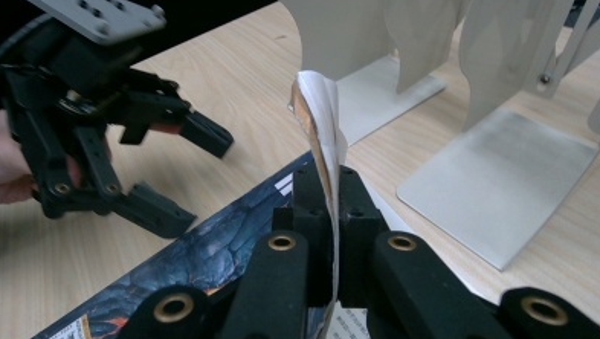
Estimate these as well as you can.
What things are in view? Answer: Two black grippers, some thin paper, a dark blue printed item, pale metal stands that look like bookends, and part of a hand, all at a wooden table.
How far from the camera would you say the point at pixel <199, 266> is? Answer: 23.0 cm
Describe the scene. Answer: A black gripper in the foreground pinches some thin paper upright over a dark blue printed item on a light wooden table. Another black gripper is on the left, with part of a hand behind it. Pale metal stands resembling bookends are on the right.
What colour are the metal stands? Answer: Pale grey or off-white
